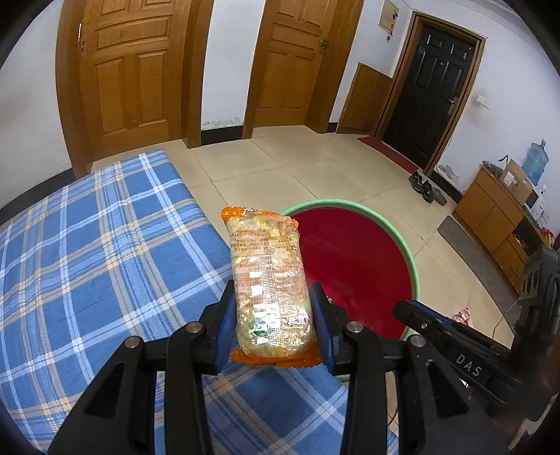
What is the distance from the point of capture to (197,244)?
8.18 inches

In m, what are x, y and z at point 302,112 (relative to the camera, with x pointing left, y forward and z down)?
(-0.264, 2.022, -1.261)

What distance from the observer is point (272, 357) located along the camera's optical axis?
0.090m

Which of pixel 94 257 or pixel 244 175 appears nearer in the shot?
pixel 94 257

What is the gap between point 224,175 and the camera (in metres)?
1.265

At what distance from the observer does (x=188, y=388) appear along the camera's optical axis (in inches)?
1.82

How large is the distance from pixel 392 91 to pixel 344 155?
135.6cm

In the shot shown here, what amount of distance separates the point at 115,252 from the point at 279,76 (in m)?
1.978

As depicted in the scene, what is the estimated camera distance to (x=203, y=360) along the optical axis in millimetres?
62

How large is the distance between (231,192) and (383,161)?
1.654 m

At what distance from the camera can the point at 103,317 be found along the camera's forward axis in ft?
0.439

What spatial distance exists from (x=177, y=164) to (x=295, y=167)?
81.8 cm

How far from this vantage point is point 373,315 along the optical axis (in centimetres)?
34.2

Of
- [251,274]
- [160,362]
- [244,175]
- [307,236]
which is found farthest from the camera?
[244,175]

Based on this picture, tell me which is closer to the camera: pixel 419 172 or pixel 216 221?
pixel 216 221

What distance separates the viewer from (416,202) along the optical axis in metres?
1.542

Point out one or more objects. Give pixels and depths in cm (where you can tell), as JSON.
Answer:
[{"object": "snack packet", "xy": [270, 280], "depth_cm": 11.0}, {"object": "red bin", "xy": [350, 263], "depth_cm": 38.7}, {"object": "blue checked cloth", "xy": [88, 245]}]

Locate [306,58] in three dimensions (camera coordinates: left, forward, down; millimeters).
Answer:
(-275, 1530, -1635)
